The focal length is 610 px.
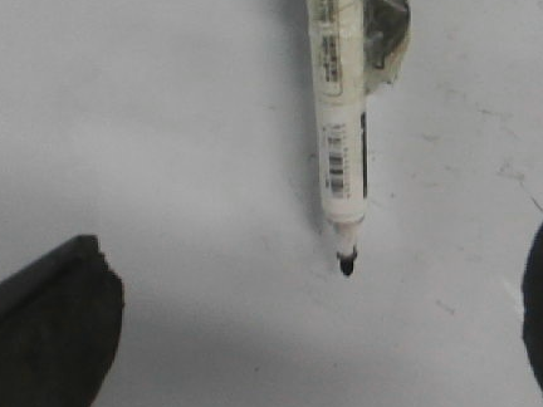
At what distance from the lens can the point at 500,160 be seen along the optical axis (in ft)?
0.629

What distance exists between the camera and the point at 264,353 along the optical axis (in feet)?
0.850

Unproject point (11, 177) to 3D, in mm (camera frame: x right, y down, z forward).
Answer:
(-101, -11, 252)

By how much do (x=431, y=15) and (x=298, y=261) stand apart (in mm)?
103

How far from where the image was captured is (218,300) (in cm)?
25.3

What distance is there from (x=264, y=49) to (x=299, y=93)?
18 mm

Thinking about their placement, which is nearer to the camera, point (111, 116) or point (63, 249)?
point (63, 249)

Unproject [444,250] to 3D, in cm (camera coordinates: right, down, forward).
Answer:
(6.0, 1.6, 21.3)

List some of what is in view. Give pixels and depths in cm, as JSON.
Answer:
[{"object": "white marker", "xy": [342, 111], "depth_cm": 17.4}]

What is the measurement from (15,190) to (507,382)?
20.2 centimetres

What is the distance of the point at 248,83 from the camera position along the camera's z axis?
0.670 ft

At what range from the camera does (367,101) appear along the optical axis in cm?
19.6

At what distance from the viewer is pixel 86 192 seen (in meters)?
0.246

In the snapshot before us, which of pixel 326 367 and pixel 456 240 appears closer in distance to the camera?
pixel 456 240

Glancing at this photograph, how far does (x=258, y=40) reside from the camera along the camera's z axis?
19.6cm

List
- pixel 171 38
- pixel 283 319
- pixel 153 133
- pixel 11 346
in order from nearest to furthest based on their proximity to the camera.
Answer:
pixel 11 346 → pixel 171 38 → pixel 153 133 → pixel 283 319

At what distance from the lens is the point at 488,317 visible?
8.65 inches

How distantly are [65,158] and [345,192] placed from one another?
114mm
